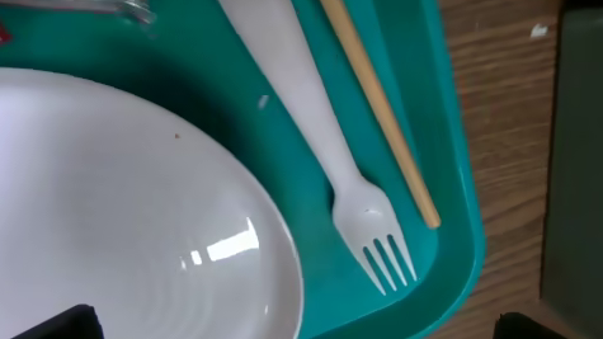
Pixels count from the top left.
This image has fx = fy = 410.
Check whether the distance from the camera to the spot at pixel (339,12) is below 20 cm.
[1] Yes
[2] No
1
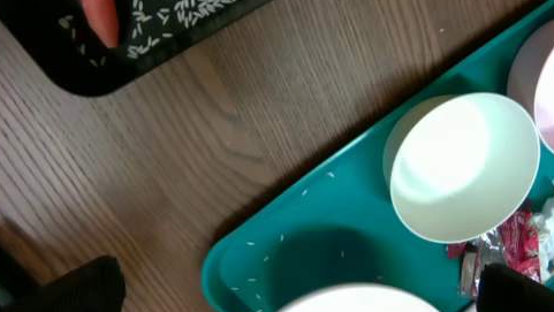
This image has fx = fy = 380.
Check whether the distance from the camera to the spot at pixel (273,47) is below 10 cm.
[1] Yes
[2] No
2
